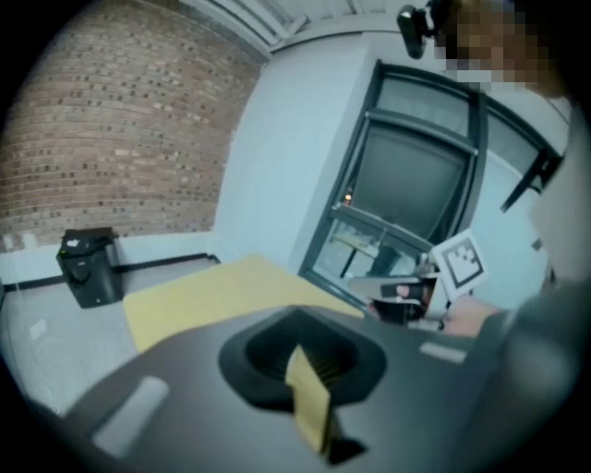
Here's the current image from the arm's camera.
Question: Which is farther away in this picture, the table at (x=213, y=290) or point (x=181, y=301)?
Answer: the table at (x=213, y=290)

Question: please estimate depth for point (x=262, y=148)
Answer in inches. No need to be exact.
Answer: 40 inches

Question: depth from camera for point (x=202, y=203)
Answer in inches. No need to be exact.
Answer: 52 inches

